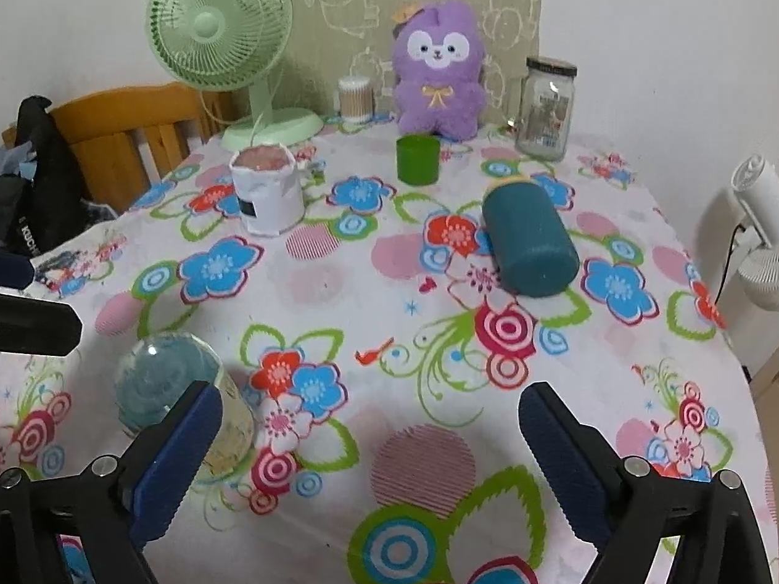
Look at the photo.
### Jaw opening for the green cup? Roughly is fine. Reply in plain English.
I'd say 5 centimeters.

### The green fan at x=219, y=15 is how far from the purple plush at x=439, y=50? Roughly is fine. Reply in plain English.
Straight line: 31 centimeters.

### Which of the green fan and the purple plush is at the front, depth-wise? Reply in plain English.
That's the green fan.

